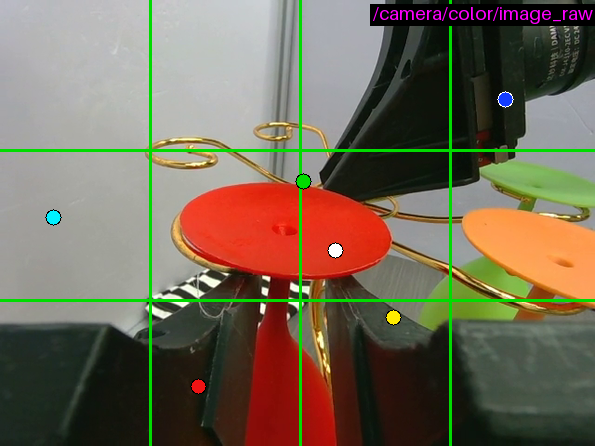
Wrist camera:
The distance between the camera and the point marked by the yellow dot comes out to 86 mm.
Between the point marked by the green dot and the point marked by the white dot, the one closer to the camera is the point marked by the white dot.
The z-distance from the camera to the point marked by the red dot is 66 mm.
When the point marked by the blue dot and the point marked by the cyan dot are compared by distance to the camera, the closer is the point marked by the blue dot.
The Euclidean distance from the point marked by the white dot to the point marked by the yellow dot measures 37 mm.
